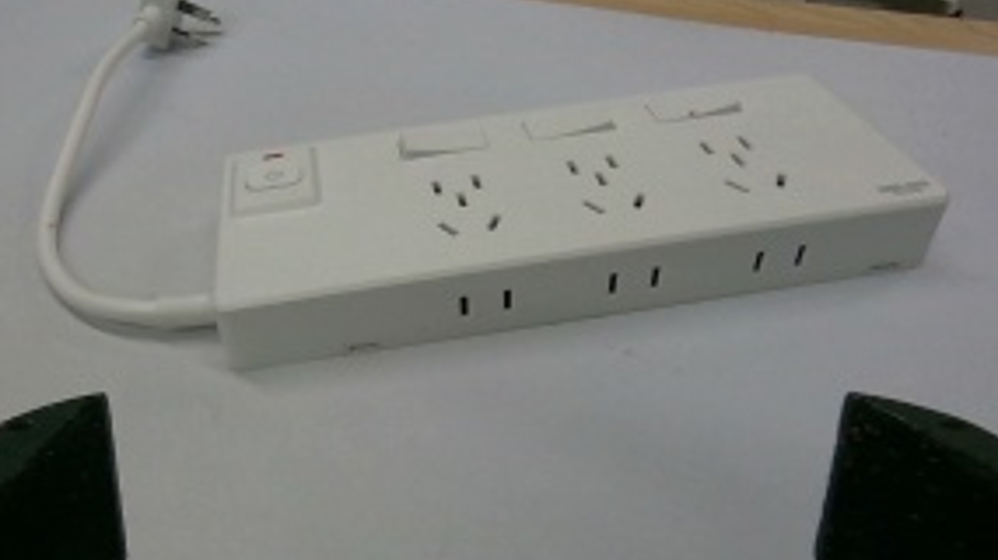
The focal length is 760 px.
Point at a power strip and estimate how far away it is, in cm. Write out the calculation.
Position in the image: (530, 218)
Edges: (219, 264), (912, 161)
Size in the image = √((912 − 219)² + (264 − 161)²) = 701 px
Physical size ≈ 21.2 cm
Depth = focal length × physical size ÷ size in the image = 760 × 21.2 ÷ 701 = 23.0 cm
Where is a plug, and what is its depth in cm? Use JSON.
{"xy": [169, 8], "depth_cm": 38.5}
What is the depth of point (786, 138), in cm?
24.5
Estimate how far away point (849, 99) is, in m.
0.308
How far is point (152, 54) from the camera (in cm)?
40.5
